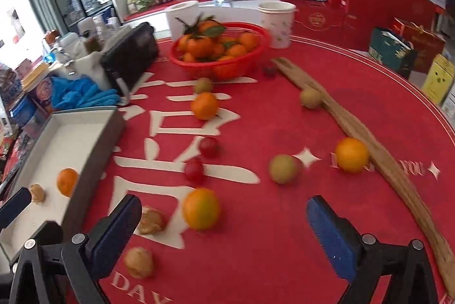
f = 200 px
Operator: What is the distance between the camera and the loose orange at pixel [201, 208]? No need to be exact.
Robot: ~15 centimetres
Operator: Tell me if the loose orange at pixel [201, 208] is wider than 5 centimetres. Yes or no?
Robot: no
